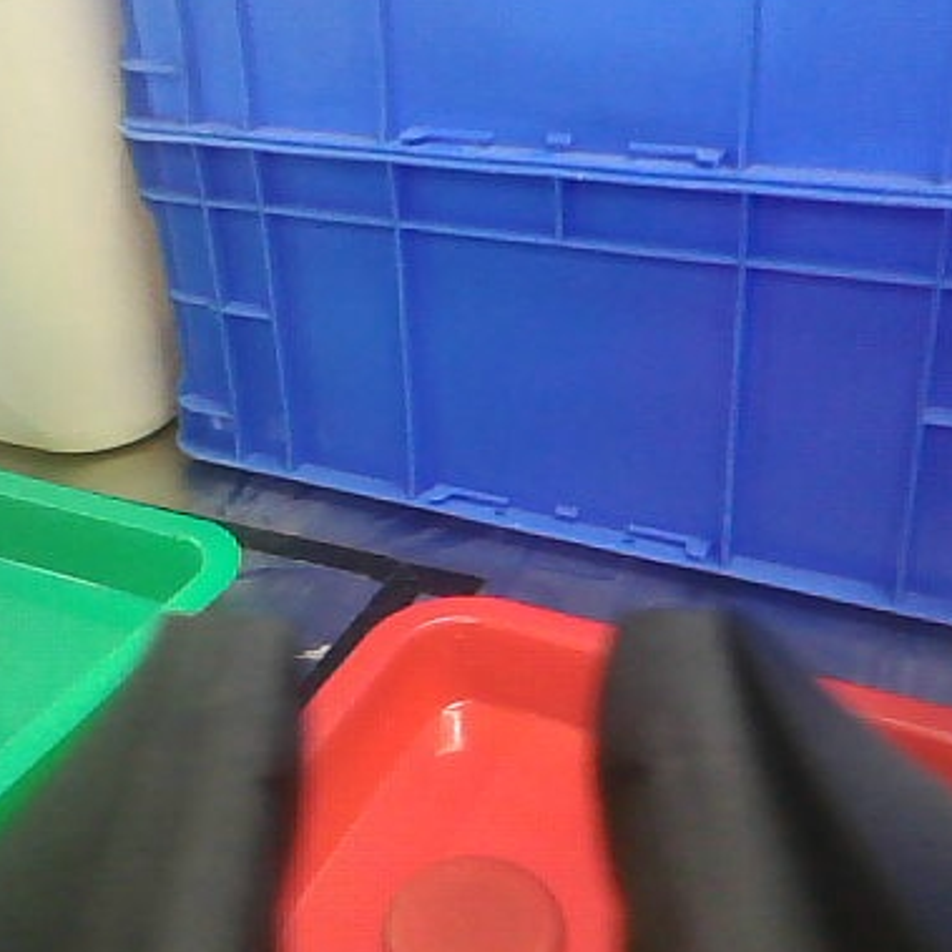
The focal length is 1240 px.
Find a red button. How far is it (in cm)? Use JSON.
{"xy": [473, 935], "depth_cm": 25.7}
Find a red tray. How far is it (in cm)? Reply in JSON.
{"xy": [450, 734], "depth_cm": 41.9}
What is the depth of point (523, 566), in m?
0.508
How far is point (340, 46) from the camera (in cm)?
47.7
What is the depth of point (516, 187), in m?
0.464
